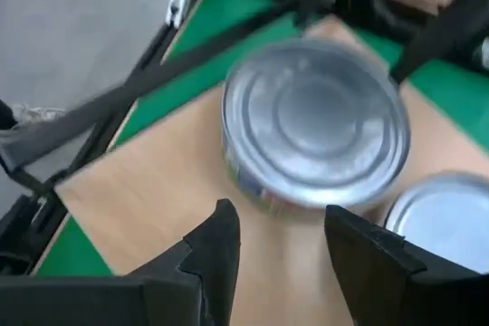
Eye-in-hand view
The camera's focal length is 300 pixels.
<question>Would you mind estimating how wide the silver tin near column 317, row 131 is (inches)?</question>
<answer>3.2 inches</answer>
